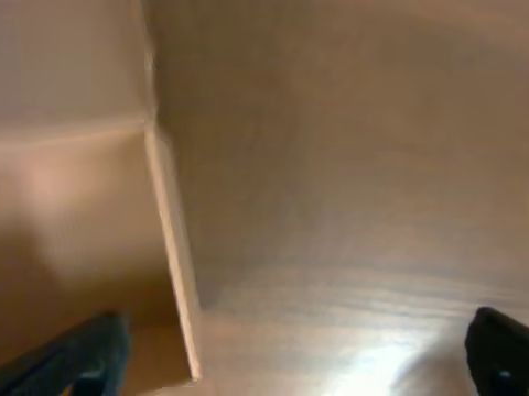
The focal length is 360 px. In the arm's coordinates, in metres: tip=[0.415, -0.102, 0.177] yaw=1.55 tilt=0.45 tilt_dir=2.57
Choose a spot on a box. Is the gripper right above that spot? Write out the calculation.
Box: pixel (68, 240)
Where the gripper would land: (243, 223)
Error right in the picture ≈ -0.122 m
Error up in the picture ≈ -0.010 m
Picture right, in the arm's axes = (cos(yaw), sin(yaw)) = (cos(1.55), sin(1.55)) = (0.021, 1.000)
Picture up, in the arm's axes = (-sin(yaw), cos(yaw)) = (-1.000, 0.021)
Move = error right × picture right + error up × picture up = -0.122 × (0.021, 1.000) + (-0.010) × (-1.000, 0.021) = (0.007, -0.122) m
Target = tip + move = (0.415, -0.102) + (0.007, -0.122) = (0.422, -0.224) m
Length of the move = √(0.007² + (-0.122)²) = 0.122 m
Lined up (within 0.02 m)? 0.122 ≥ 0.02, so no
